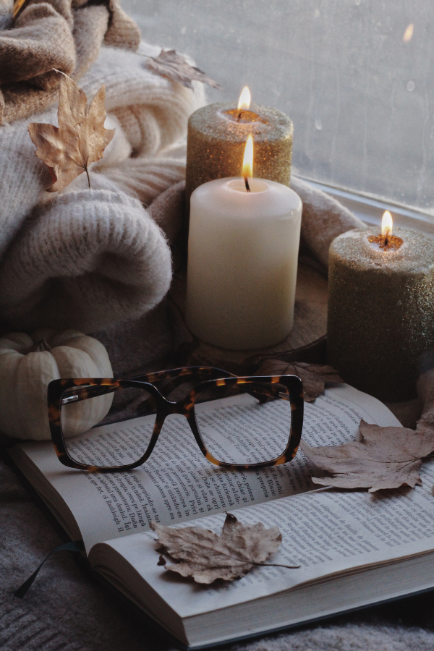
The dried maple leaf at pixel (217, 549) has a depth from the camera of 44 centimeters.
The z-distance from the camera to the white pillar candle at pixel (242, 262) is 58 centimeters.
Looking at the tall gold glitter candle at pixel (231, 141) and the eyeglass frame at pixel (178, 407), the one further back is the tall gold glitter candle.
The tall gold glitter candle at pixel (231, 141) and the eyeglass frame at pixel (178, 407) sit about 18 centimeters from each other.
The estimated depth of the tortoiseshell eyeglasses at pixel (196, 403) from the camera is 57 centimeters.
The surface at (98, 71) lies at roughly 61 centimeters from the camera.
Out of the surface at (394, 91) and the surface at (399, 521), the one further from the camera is the surface at (394, 91).
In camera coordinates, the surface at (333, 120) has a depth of 75 centimeters.
